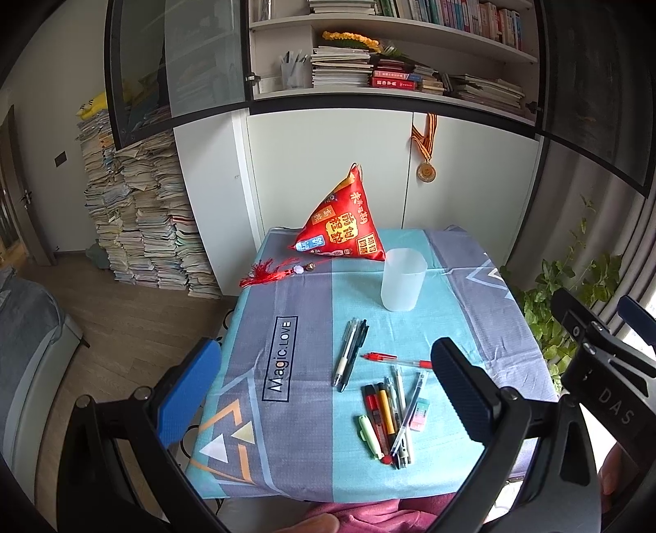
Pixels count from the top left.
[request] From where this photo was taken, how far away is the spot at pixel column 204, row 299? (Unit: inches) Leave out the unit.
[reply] 47.3
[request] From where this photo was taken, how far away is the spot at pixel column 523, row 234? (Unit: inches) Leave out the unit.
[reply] 33.9
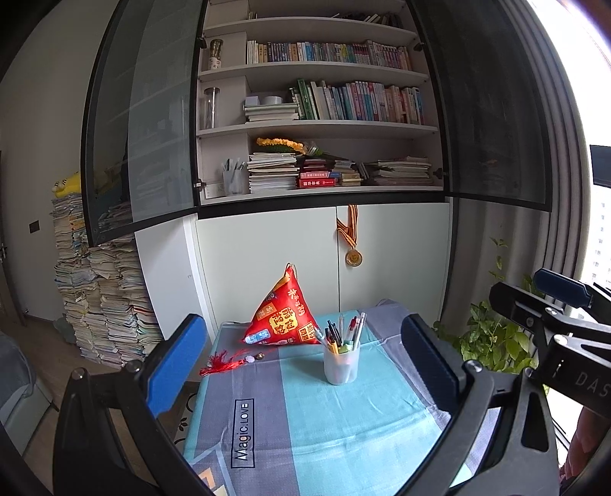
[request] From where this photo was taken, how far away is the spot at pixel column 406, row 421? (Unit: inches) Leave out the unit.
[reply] 12.0
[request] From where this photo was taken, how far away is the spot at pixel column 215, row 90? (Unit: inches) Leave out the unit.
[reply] 28.4
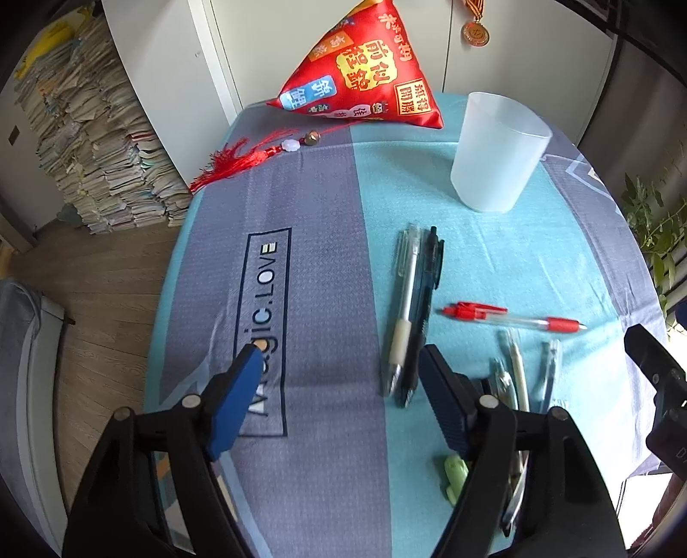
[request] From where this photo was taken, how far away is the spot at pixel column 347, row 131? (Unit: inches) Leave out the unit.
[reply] 11.2
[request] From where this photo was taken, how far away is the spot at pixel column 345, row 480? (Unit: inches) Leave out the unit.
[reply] 5.1
